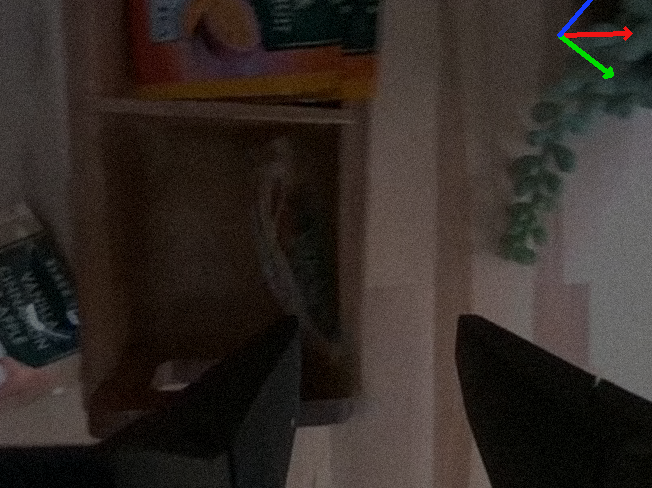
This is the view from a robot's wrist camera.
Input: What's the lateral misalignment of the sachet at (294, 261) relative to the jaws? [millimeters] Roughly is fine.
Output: Left 23 millimetres
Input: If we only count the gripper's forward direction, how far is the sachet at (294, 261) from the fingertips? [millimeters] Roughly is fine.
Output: Roughly 42 millimetres
